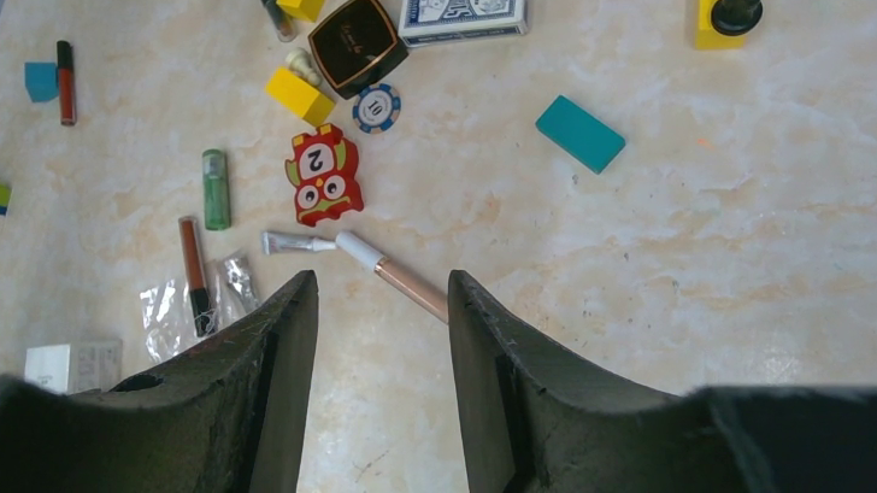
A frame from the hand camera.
How far left or right of the fingertips is the yellow block near [288, 88]? Use inches. No need to be exact.
left 3in
What forward distance along the gripper's pointing direction separates the fingertips from the red owl toy near [323, 164]? Use inches. No need to be exact.
approx. 8in
Would you say the poker chip near [376, 106] is less than 5in from the gripper's fingertips?
nope
from the fingertips, is the blue block near [568, 124] under 20in away
yep
If the hand keeps moving straight where it points, how far until the fingertips are level with the yellow block near [288, 88]? Use inches. No need to be exact.
approx. 10in
To get my fingers lined up with the red owl toy near [323, 164], which way and how far do I move sideways? Use inches. No need to be exact.
left 2in
